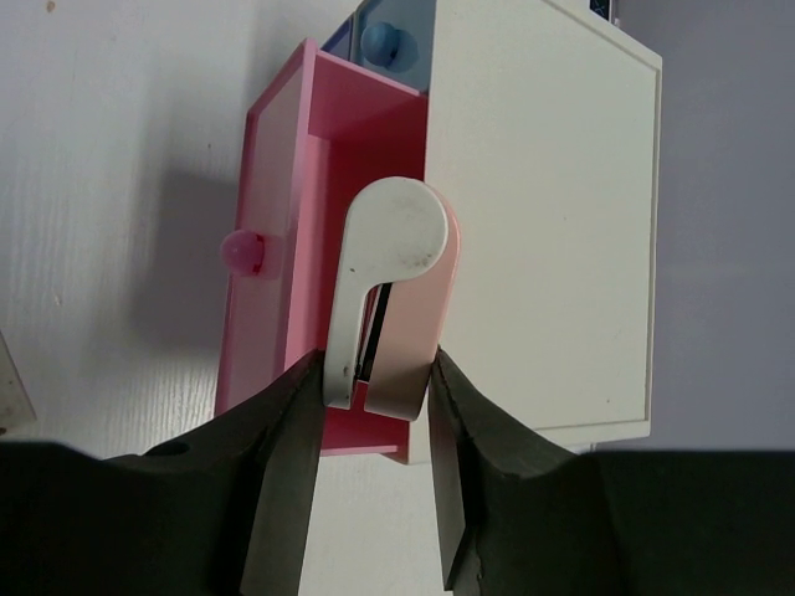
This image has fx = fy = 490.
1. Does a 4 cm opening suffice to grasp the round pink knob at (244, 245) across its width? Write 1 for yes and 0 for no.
1
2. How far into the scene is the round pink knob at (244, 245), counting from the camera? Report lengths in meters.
0.19 m.
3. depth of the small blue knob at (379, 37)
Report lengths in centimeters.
23 cm.
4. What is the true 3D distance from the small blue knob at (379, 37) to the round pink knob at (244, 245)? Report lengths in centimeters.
12 cm.
